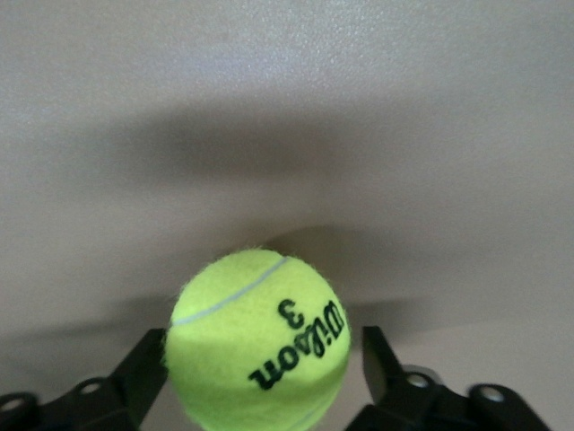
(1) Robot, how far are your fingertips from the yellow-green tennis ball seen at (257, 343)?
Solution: About 5.4 cm
